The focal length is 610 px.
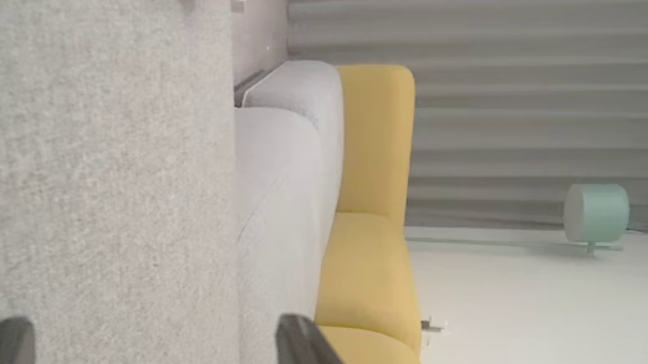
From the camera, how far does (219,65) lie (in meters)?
0.33

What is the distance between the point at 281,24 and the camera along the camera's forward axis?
3.38m

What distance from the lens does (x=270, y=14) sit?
118.72 inches

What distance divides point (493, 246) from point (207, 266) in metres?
3.46

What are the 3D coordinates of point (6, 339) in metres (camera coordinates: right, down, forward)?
(-0.048, 0.024, 0.085)

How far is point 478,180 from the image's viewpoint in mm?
3927

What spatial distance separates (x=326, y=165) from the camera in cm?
174.3

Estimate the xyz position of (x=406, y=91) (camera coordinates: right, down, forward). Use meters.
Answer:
(0.345, -0.395, 3.037)

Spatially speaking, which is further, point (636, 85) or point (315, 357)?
point (636, 85)

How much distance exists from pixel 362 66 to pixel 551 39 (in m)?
1.18

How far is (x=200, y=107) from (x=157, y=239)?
84 mm

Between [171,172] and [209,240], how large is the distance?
7.1 centimetres

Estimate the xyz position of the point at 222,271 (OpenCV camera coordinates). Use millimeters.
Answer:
(-54, 48, 329)

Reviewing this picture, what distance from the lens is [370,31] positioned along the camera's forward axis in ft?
12.22

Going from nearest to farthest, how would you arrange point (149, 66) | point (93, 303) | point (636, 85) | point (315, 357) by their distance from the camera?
point (315, 357) → point (93, 303) → point (149, 66) → point (636, 85)

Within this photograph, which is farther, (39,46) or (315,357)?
(39,46)

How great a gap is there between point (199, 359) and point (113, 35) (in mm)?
158

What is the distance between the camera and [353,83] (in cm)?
302.3

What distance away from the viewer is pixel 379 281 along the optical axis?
2140 mm

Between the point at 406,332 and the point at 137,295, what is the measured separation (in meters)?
1.76

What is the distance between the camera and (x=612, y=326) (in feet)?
8.79

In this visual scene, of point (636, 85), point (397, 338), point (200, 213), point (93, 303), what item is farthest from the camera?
point (636, 85)

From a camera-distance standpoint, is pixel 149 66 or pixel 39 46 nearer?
pixel 39 46
